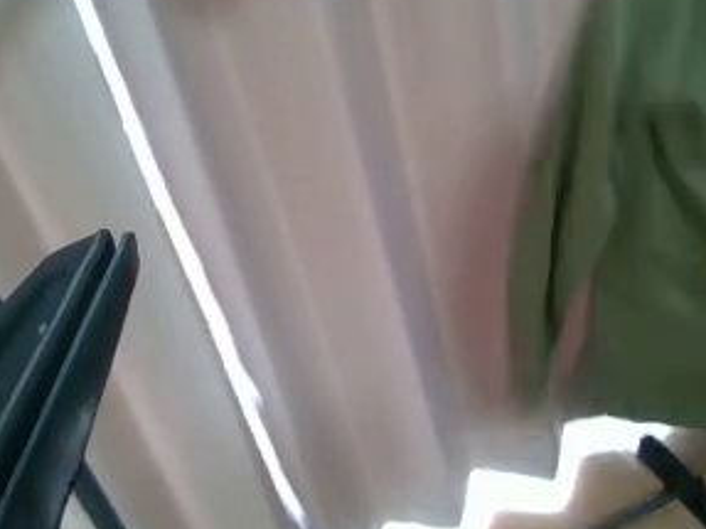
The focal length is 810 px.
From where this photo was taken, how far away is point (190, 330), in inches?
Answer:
32.6 in, roughly.
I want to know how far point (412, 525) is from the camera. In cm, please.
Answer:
The camera is 119.3 cm from point (412, 525).
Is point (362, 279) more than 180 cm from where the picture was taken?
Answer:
no
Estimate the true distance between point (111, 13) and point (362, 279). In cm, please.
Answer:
Around 38.9 cm.
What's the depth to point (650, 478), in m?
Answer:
Estimated at 1.233 m.
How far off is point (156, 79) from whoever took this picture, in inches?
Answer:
Point (156, 79) sits about 26.0 in away.
